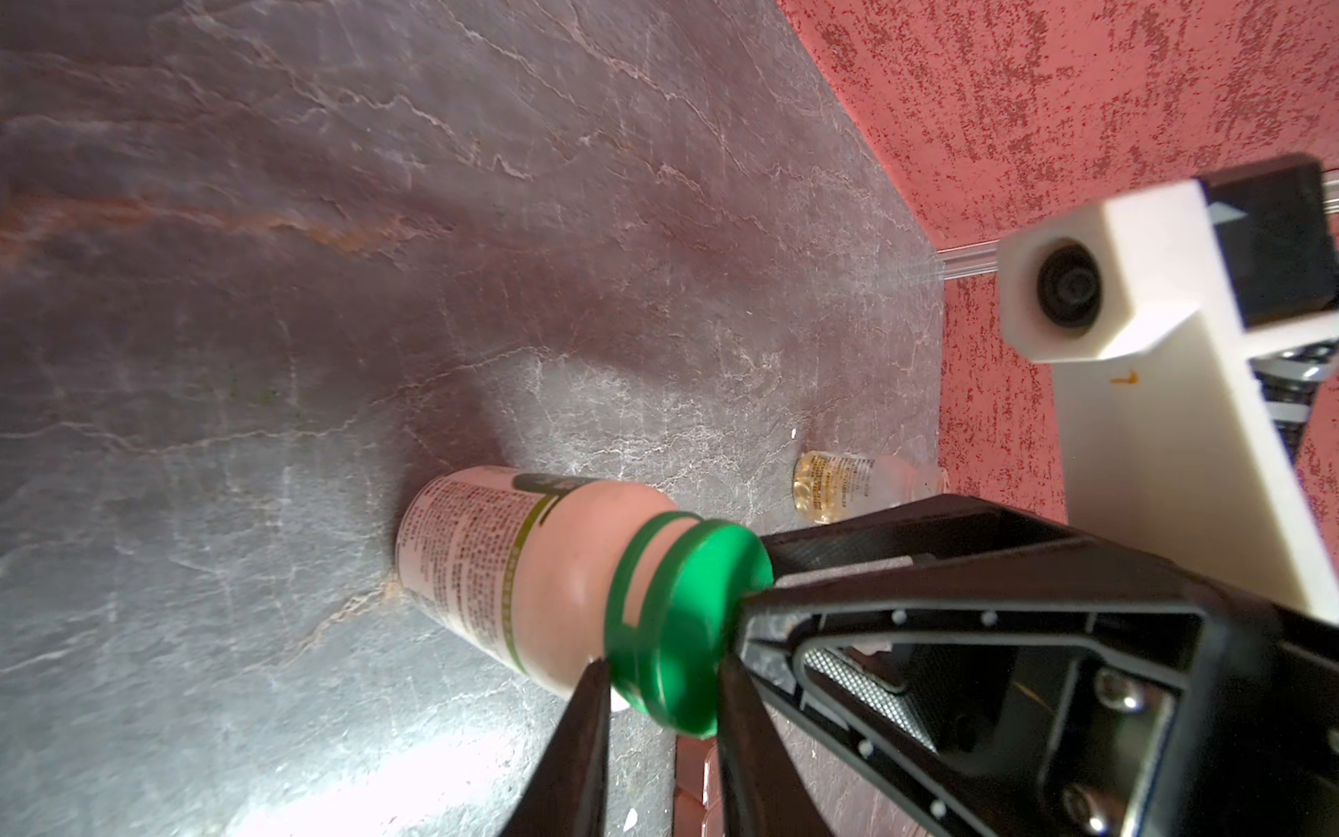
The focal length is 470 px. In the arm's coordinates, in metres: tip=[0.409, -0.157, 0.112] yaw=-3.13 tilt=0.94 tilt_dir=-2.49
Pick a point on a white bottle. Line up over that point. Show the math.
White bottle: pixel (565, 570)
Going straight down, the gripper lands at: (660, 688)
Error right in the image ~ -0.006 m
Error up in the image ~ 0.019 m
Image right, in the arm's axes = (cos(yaw), sin(yaw)) = (cos(-3.13), sin(-3.13)) = (-1.000, -0.012)
Image up, in the arm's axes = (-sin(yaw), cos(yaw)) = (0.012, -1.000)
Move = error right * image right + error up * image up = -0.006 * (-1.000, -0.012) + 0.019 * (0.012, -1.000) = (0.006, -0.019) m
Goal = tip + move = (0.409, -0.157) + (0.006, -0.019) = (0.415, -0.176) m
Length of the move = sqrt(0.006**2 + (-0.019)**2) = 0.01992 m
Lined up already (within 0.02 m)? 0.01992 < 0.02, so yes
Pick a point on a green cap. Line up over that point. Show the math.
Green cap: pixel (667, 655)
Going straight down, the gripper lands at: (660, 688)
Error right in the image ~ -0.004 m
Error up in the image ~ 0.009 m
Image right, in the arm's axes = (cos(yaw), sin(yaw)) = (cos(-3.13), sin(-3.13)) = (-1.000, -0.012)
Image up, in the arm's axes = (-sin(yaw), cos(yaw)) = (0.012, -1.000)
Move = error right * image right + error up * image up = -0.004 * (-1.000, -0.012) + 0.009 * (0.012, -1.000) = (0.004, -0.009) m
Goal = tip + move = (0.409, -0.157) + (0.004, -0.009) = (0.413, -0.166) m
Length of the move = sqrt(0.004**2 + (-0.009)**2) = 0.010 m
Lined up already (within 0.02 m)? 0.010 < 0.02, so yes
